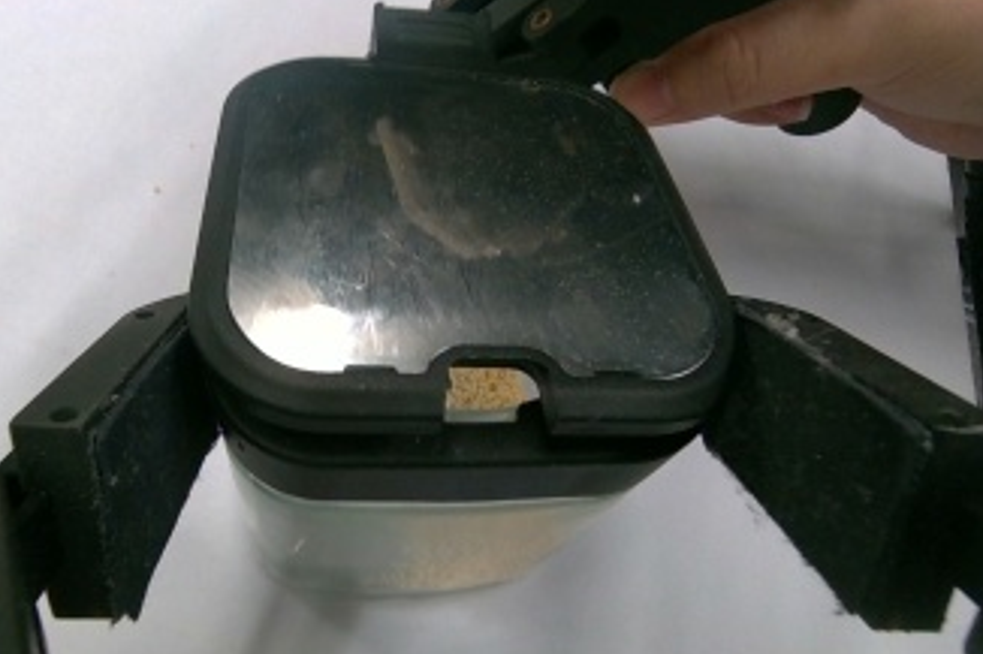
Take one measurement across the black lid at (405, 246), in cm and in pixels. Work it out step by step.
Actual span ≈ 6.7 cm
Edges: (201, 244), (701, 249)
Span in the image = √((701 - 201)² + (249 - 244)²) = 500 px
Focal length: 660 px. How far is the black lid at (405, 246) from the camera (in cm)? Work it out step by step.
Distance from the camera = focal length · actual span / span in the image = 660 · 6.7 / 500 = 8.8 cm
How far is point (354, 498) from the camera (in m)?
0.085
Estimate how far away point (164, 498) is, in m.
0.082
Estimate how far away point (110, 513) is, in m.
0.070
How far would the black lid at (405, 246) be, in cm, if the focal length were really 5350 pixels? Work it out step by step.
Distance from the camera = focal length · actual span / span in the image = 5350 · 6.7 / 500 = 71.7 cm
